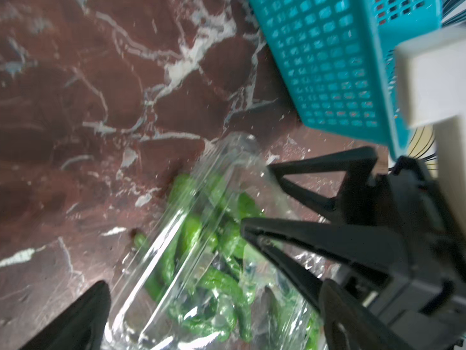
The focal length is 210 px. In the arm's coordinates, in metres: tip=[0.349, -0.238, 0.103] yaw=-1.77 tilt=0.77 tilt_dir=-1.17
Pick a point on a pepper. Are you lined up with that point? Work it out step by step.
Pepper: at (215, 280)
Where the gripper would land if it went straight down: (141, 232)
Gap right in the picture ≈ 0.045 m
Gap up in the picture ≈ -0.038 m
Picture right, in the arm's axes = (cos(yaw), sin(yaw)) = (cos(-1.77), sin(-1.77)) = (-0.198, -0.980)
Picture up, in the arm's axes = (-sin(yaw), cos(yaw)) = (0.980, -0.198)
Move = gap right × picture right + gap up × picture up = 0.045 × (-0.198, -0.980) + (-0.038) × (0.980, -0.198) = (-0.046, -0.037) m
Target = tip + move = (0.349, -0.238) + (-0.046, -0.037) = (0.303, -0.275) m
Distance to move = √((-0.046)² + (-0.037)²) = 0.059 m
Lined up (within 0.02 m)? 0.059 ≥ 0.02, so no
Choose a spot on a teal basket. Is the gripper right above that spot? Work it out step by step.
Teal basket: at (334, 23)
Where the gripper would land if it went straight down: (141, 232)
Gap right in the picture ≈ 0.127 m
Gap up in the picture ≈ 0.150 m
Picture right, in the arm's axes = (cos(yaw), sin(yaw)) = (cos(-1.77), sin(-1.77)) = (-0.198, -0.980)
Picture up, in the arm's axes = (-sin(yaw), cos(yaw)) = (0.980, -0.198)
Move = gap right × picture right + gap up × picture up = 0.127 × (-0.198, -0.980) + 0.150 × (0.980, -0.198) = (0.122, -0.154) m
Target = tip + move = (0.349, -0.238) + (0.122, -0.154) = (0.471, -0.392) m
Distance to move = √(0.122² + (-0.154)²) = 0.196 m
Lined up (within 0.02 m)? 0.196 ≥ 0.02, so no
